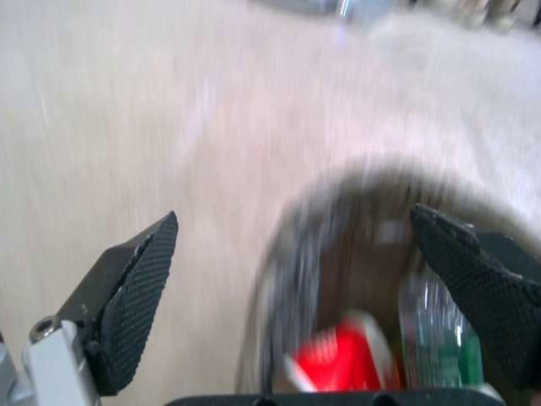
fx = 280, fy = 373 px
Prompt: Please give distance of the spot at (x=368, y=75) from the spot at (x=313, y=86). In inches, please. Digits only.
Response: 7.8

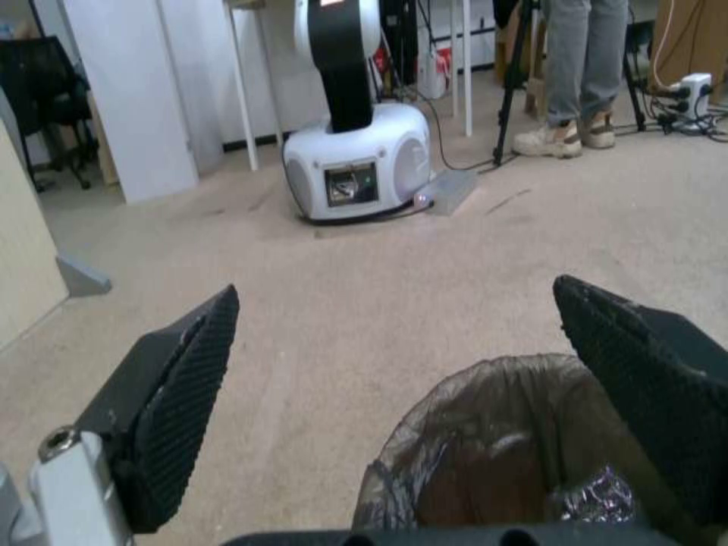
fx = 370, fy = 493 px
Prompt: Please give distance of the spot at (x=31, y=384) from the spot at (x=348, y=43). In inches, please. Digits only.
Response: 39.4

